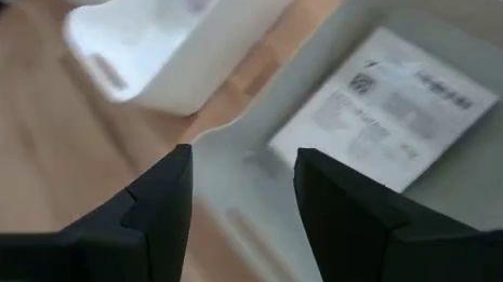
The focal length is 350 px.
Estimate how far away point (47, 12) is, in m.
0.509
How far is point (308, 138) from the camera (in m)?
0.248
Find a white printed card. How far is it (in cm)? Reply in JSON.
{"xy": [385, 112], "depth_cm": 23.0}
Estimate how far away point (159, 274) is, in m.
0.067
